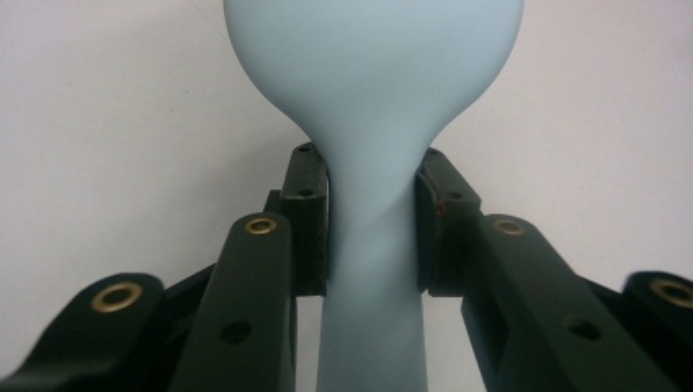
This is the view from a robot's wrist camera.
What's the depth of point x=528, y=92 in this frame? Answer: 209 mm.
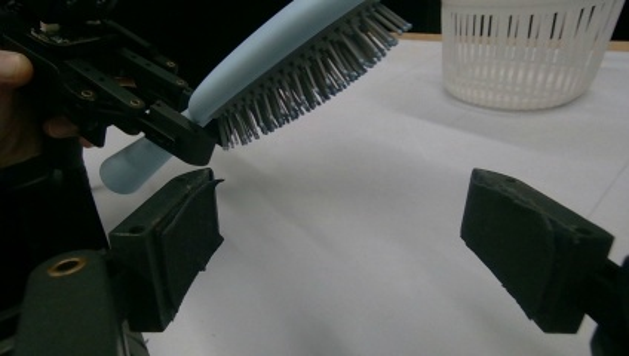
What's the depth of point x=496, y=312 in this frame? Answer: 149 mm.
